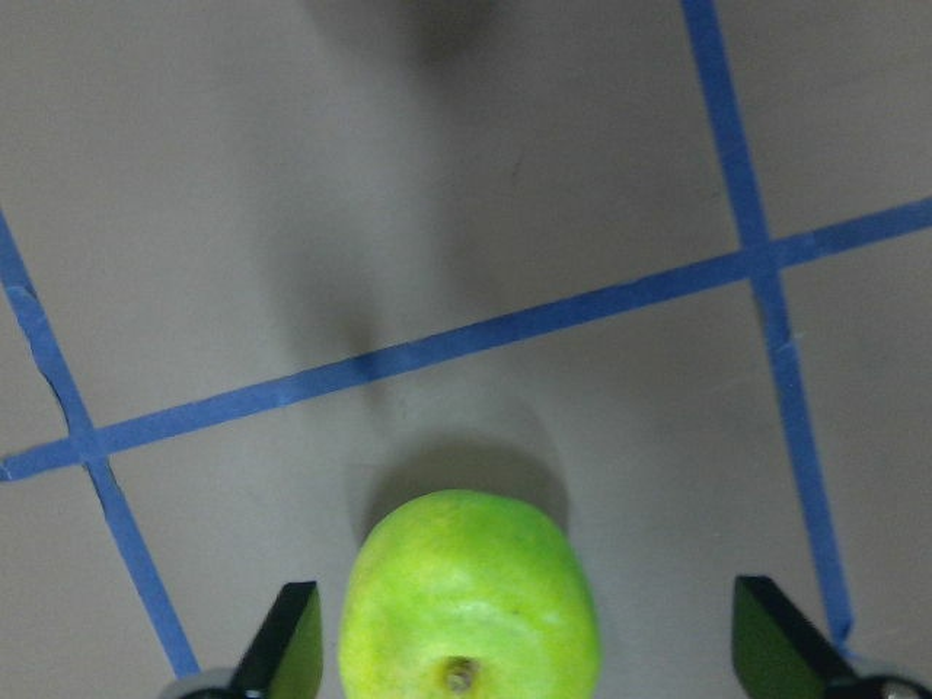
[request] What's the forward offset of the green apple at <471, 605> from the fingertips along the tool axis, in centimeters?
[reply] 2.0
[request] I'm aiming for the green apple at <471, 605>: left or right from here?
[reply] left
